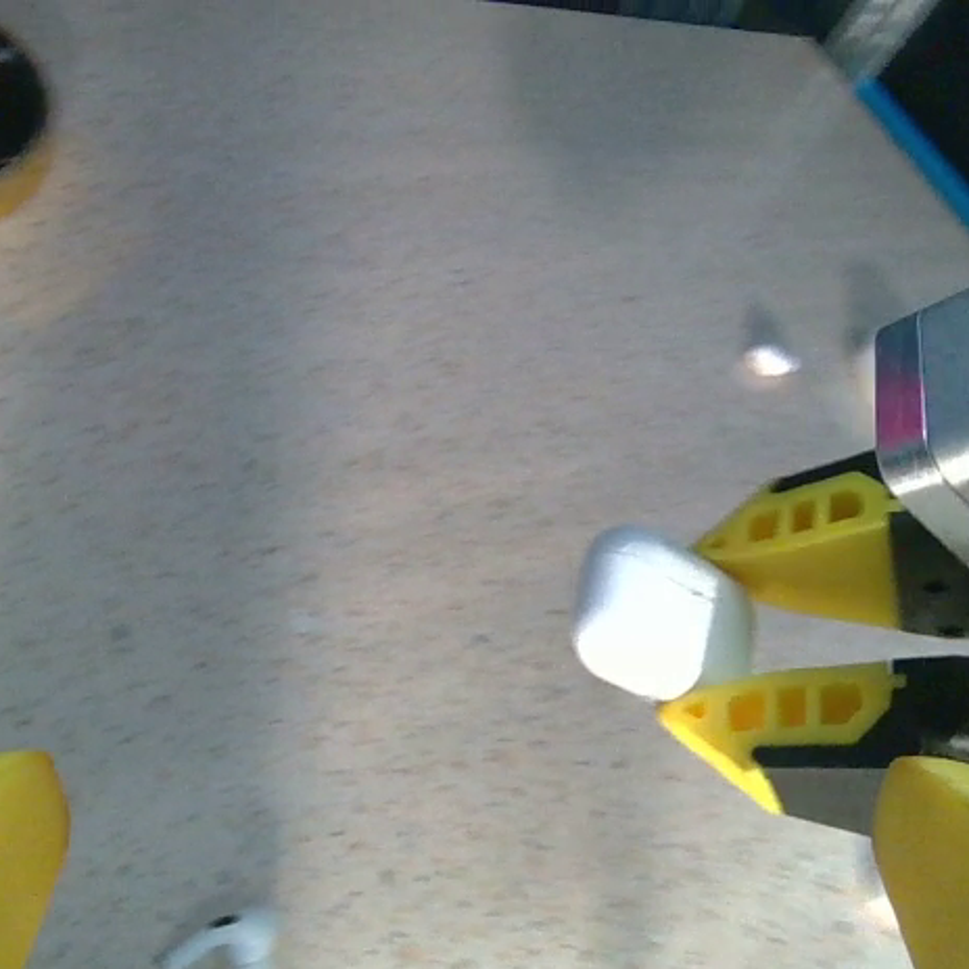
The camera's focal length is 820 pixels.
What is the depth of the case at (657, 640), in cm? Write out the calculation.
Physical span ~ 4.3 cm
Edge pixels: (639, 696), (688, 549)
Apparent span = sqrt((688 - 639)**2 + (696 - 549)**2) = 155 px
Depth = focal length * physical span / apparent span = 820 * 4.3 / 155 = 22.7 cm
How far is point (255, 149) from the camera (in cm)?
43.1
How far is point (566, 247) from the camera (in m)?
0.478
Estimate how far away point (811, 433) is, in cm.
46.9
